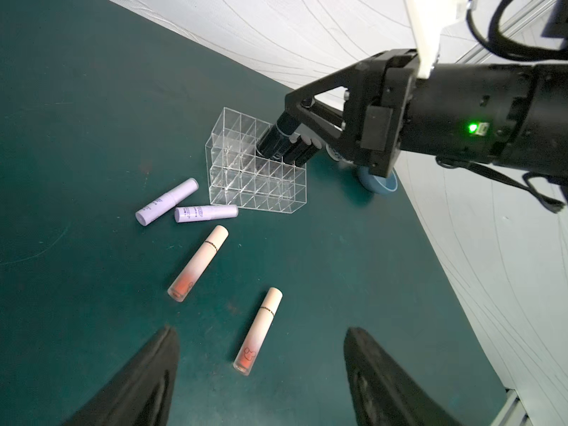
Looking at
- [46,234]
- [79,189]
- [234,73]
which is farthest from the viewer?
[234,73]

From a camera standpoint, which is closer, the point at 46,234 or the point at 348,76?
the point at 348,76

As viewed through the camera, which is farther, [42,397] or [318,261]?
[318,261]

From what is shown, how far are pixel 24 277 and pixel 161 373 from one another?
0.621 feet

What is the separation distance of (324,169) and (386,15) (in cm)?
35.2

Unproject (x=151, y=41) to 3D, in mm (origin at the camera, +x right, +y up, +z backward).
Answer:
(-215, 261, -360)

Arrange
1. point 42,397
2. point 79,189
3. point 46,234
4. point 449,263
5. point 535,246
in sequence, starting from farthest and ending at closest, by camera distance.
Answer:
point 449,263 > point 535,246 > point 79,189 > point 46,234 > point 42,397

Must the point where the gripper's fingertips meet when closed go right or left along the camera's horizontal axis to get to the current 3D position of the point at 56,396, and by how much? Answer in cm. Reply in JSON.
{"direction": "left", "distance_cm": 15.7}

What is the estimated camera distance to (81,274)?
0.196m

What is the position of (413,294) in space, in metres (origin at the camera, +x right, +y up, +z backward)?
(0.262, -0.155, -0.524)

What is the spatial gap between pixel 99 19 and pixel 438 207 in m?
0.849

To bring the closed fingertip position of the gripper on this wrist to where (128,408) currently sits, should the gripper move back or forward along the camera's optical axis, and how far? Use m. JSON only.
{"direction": "back", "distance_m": 0.035}

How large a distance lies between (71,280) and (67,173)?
0.101m

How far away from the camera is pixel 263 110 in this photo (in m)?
0.470

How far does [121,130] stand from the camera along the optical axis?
27.0 cm

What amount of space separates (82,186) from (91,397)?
17.4cm

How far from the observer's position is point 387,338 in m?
0.416

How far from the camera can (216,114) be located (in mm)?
381

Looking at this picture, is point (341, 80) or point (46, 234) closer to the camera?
point (341, 80)

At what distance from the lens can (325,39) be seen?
0.533 m

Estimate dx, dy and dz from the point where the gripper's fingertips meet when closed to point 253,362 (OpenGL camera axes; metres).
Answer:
(-0.024, -0.099, -0.157)

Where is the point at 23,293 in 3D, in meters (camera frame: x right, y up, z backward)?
(-0.204, -0.059, -0.169)

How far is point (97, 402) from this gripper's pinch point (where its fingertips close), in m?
0.055

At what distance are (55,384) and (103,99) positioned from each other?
27.9cm

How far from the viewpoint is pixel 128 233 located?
23.2 centimetres

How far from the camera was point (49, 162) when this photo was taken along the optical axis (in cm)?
21.2

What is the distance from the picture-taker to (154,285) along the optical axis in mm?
229
